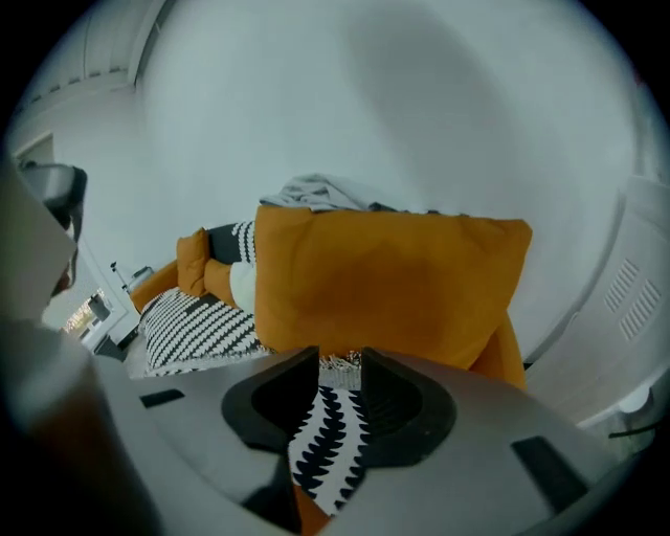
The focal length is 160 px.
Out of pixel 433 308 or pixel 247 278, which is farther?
pixel 247 278

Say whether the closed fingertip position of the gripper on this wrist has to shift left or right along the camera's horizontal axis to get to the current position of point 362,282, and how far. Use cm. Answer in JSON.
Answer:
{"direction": "right", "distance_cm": 4.1}

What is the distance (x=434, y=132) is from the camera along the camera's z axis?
21.9 cm

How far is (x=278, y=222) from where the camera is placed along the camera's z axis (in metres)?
0.301

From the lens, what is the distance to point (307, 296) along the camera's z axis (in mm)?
255

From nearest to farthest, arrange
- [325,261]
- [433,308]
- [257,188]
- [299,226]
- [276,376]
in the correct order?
[276,376], [433,308], [325,261], [299,226], [257,188]

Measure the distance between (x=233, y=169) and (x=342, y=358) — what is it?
685mm

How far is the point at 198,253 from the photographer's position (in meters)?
0.661

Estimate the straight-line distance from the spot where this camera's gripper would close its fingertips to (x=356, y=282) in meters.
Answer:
0.106

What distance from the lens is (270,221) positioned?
1.057 feet

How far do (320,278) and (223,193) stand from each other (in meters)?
0.667

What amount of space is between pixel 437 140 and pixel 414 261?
26.7 cm

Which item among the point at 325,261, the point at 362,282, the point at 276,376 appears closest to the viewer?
the point at 276,376

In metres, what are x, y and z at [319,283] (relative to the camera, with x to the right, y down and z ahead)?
(-0.024, 0.024, 0.235)

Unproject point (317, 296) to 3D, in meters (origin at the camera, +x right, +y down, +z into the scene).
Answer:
(-0.027, 0.046, 0.241)

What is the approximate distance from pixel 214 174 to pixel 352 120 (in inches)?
24.90

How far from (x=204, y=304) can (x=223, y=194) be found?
0.515 metres

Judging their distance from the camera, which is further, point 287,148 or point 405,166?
point 287,148

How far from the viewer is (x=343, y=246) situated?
21.1 centimetres

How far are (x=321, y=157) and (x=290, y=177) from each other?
11.5 centimetres

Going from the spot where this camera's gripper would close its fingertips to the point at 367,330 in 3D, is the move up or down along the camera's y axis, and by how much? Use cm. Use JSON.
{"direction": "down", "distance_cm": 2.8}

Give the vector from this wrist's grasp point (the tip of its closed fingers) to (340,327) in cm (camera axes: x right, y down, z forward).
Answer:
(1.4, 3.2, 11.1)

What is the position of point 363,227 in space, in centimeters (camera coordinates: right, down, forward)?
(3.8, -5.3, 20.6)

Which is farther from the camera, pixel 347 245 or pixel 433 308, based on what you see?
pixel 347 245

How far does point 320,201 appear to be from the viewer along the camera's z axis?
0.301m

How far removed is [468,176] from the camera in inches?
9.14

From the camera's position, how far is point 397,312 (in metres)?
0.174
